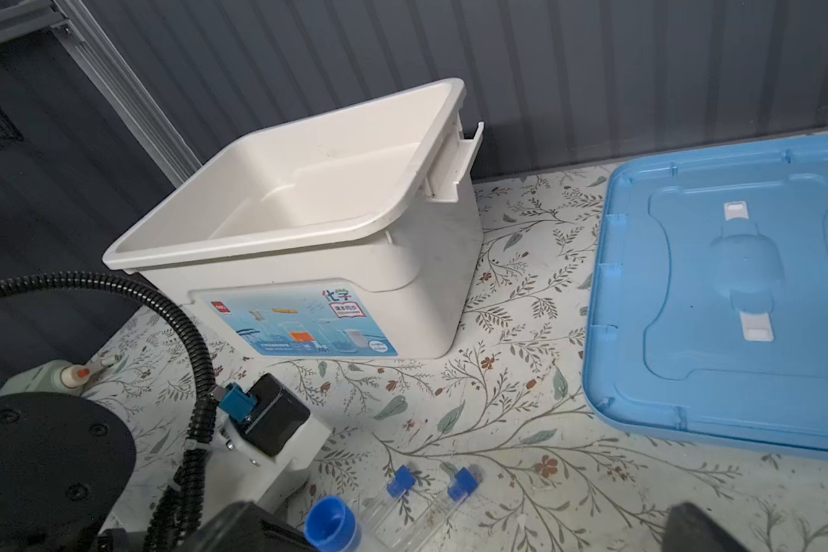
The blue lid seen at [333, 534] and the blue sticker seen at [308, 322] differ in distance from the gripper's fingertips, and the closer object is the blue lid.
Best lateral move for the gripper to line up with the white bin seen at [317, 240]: left.
